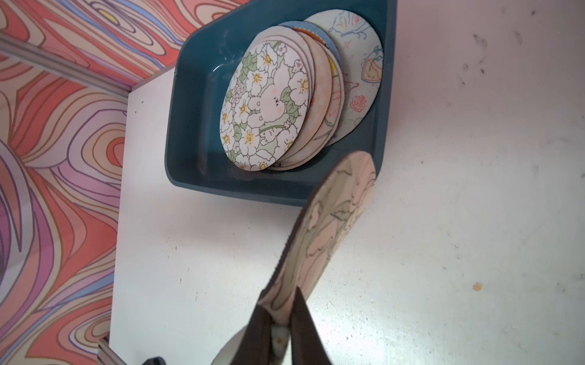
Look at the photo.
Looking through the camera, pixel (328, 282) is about 267 mm away.
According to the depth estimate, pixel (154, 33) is 457 mm from the camera.
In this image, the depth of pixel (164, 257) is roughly 461 mm.
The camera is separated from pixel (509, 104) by 195 mm.
